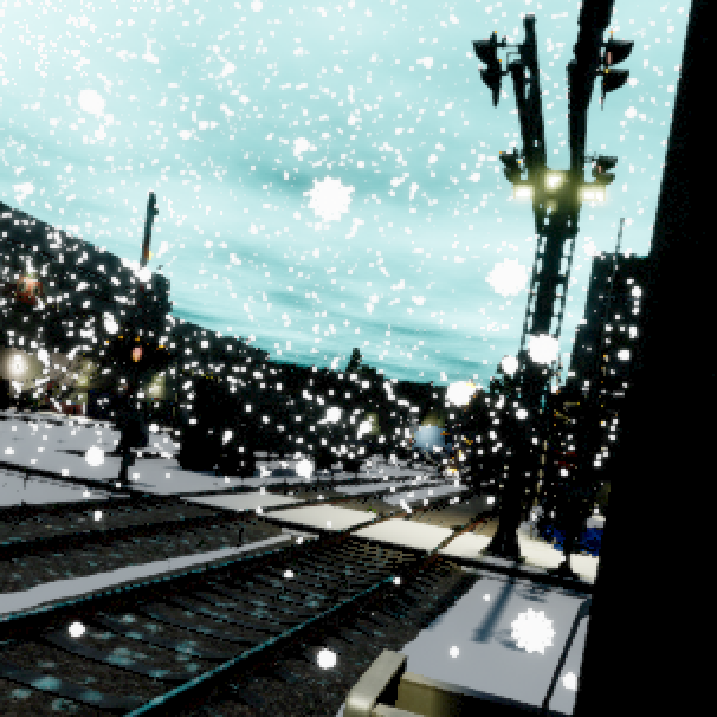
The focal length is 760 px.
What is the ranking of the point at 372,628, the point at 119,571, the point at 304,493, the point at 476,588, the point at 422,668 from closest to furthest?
the point at 422,668
the point at 372,628
the point at 119,571
the point at 476,588
the point at 304,493

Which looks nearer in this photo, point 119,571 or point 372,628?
point 372,628

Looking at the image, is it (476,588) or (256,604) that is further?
(476,588)

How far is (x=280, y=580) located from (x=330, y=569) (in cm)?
171

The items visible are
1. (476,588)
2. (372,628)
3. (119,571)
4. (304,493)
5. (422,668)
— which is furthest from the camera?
(304,493)

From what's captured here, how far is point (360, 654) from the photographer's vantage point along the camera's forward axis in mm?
8498

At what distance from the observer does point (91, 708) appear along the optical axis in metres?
5.65

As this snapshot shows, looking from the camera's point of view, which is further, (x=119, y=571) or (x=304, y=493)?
(x=304, y=493)

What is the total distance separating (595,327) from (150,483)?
31614 millimetres

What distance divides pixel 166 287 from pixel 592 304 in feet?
159

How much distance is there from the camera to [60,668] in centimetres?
638

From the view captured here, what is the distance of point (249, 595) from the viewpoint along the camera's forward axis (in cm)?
1033

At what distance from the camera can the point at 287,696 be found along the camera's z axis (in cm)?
666

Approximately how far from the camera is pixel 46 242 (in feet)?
203

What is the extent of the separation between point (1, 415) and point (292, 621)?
39205 millimetres

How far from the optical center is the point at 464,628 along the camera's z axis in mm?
10889

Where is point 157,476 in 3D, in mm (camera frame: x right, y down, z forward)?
(-6220, 3751, 22696)

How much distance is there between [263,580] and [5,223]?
177 feet

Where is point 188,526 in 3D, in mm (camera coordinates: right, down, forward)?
(-3408, 3405, 14594)

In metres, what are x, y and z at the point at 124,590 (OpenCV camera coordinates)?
(-2.73, 2.73, 8.42)

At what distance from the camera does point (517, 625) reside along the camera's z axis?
3.27 m

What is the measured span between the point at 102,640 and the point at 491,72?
937cm

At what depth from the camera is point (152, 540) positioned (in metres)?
13.0
